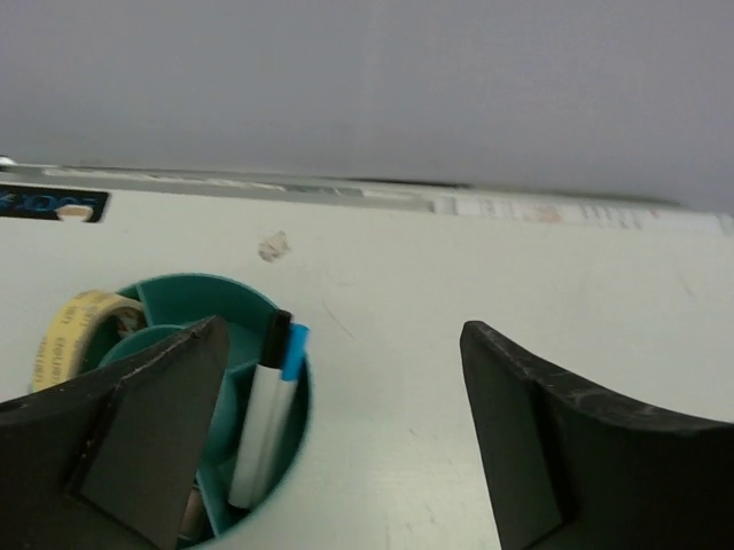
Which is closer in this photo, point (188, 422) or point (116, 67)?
point (188, 422)

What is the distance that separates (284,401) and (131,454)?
0.517 ft

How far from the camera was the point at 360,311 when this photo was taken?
14.72 inches

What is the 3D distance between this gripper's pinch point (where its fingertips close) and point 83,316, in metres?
0.146

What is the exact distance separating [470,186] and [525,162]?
0.199 ft

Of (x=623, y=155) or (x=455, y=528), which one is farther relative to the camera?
(x=623, y=155)

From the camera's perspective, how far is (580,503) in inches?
2.78

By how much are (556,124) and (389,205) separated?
16.6cm

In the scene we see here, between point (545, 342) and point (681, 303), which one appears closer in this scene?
point (545, 342)

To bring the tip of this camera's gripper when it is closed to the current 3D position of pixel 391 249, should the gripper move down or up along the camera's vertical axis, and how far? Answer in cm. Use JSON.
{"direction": "up", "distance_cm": 4.4}

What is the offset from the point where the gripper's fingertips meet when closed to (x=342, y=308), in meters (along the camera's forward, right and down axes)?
(0.224, -0.008, 0.008)

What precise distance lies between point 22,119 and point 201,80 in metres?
0.171

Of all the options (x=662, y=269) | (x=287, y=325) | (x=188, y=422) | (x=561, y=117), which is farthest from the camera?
(x=662, y=269)

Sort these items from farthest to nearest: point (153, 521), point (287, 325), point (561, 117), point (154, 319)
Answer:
point (561, 117)
point (154, 319)
point (287, 325)
point (153, 521)

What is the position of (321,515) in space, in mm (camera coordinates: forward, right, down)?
(301, -25, 159)

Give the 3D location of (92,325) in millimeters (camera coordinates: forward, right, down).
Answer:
(220, -131, 23)

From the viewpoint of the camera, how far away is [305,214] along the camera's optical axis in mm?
414

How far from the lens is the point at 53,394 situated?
0.278 feet

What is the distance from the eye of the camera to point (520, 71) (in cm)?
35.3

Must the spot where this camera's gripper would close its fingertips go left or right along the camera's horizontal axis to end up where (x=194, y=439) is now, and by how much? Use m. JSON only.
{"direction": "left", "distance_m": 0.041}

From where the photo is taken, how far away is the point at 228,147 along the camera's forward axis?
42.3 cm

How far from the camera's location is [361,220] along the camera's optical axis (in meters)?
0.417

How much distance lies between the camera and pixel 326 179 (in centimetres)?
46.2

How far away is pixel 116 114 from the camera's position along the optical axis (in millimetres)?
385

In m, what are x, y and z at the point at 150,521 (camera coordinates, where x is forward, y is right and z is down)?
(0.101, -0.047, 0.055)

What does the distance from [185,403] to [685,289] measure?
17.97 inches

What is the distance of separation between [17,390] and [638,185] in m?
0.582
